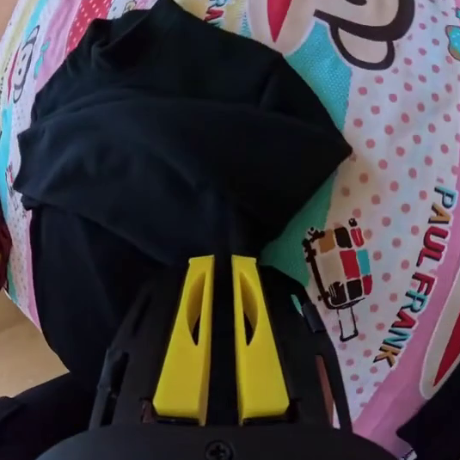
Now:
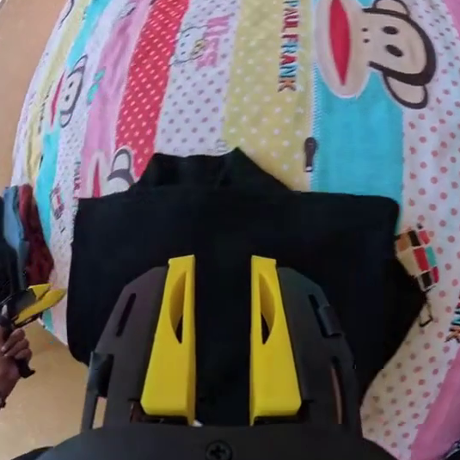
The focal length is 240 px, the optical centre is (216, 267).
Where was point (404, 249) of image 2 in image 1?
[327, 250]
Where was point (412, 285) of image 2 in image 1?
[335, 293]
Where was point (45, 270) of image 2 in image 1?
[5, 248]
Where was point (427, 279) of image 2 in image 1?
[355, 289]
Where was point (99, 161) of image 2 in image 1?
hidden
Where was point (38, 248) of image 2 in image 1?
out of view
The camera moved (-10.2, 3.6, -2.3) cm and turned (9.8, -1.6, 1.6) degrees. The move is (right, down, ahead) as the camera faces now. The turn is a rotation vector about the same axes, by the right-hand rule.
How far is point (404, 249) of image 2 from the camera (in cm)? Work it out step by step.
In image 1: (327, 250)
Lens distortion: too large to triangulate
Depth by eye ~ 22.5 cm
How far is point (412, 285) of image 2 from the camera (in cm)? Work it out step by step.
In image 1: (335, 293)
Lens distortion: too large to triangulate
Depth by eye ~ 22.1 cm
